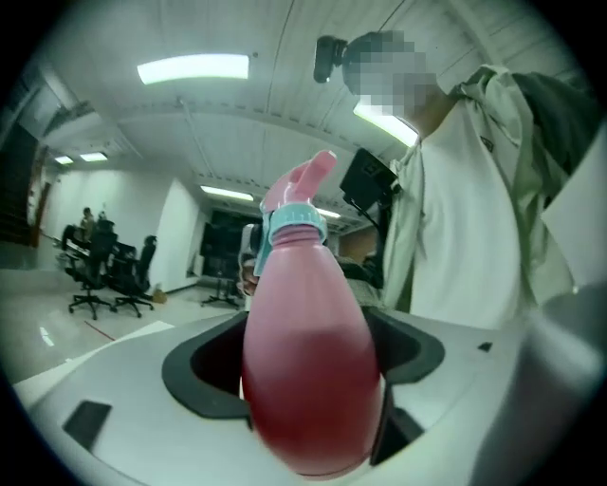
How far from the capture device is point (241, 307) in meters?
2.696

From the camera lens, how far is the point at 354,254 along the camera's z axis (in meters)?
4.031

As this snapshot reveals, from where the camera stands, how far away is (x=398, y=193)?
1.725ft

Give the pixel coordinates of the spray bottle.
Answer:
[308, 361]
